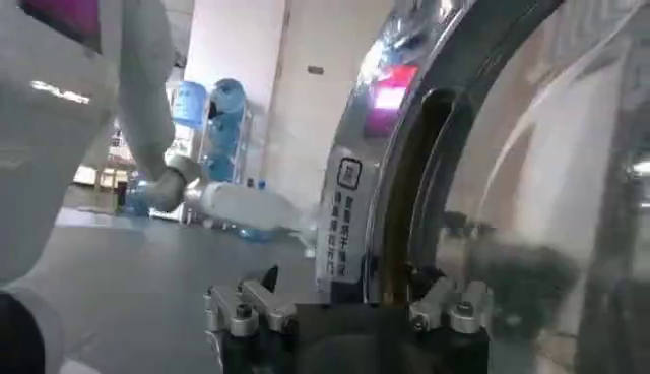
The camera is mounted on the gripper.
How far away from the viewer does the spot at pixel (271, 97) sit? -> I'd estimate 349.3 centimeters.
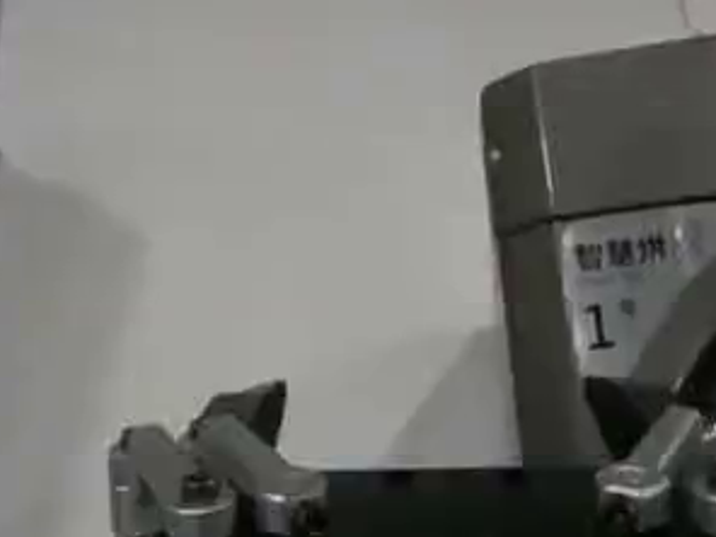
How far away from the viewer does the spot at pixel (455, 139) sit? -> I'd estimate 151.6 centimeters.
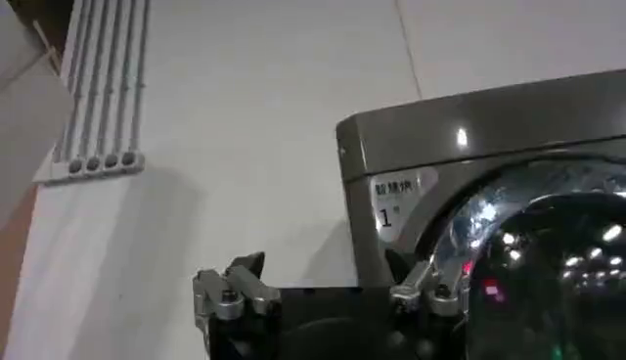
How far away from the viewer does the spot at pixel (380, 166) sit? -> I'd estimate 60.3 centimeters.
